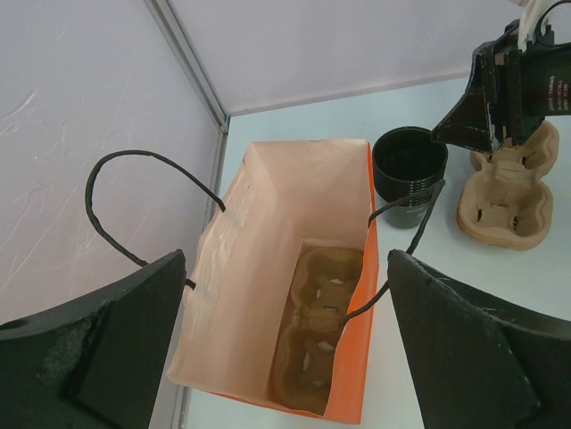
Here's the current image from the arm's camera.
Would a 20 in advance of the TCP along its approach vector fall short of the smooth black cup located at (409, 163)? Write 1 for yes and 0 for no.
0
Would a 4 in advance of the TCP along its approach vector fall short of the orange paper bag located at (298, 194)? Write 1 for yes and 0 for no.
1
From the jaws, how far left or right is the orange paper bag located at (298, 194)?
Right: 0.5 in
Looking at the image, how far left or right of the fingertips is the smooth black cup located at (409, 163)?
Right: 6.5 in
